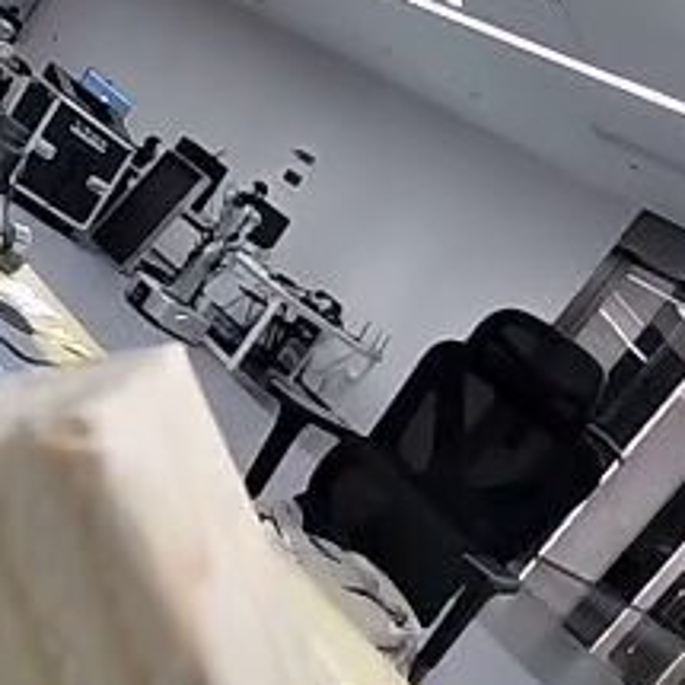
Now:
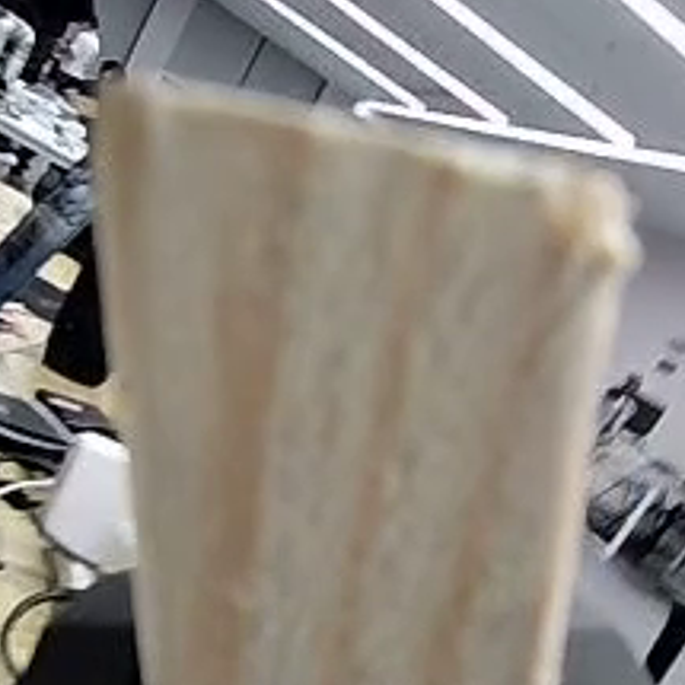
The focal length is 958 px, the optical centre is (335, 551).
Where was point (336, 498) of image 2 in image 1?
moved
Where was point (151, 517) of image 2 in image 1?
moved
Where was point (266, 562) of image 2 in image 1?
moved
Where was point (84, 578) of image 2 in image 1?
out of view
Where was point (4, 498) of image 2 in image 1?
out of view
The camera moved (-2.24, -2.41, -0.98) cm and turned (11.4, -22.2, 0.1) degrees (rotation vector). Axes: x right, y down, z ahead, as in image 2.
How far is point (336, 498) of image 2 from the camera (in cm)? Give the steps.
Same point in image 1: it moved, so can't triangulate
Depth by eye ≈ 5.5 cm
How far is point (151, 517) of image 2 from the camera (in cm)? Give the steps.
Same point in image 1: it moved, so can't triangulate
Depth by eye ≈ 5.6 cm
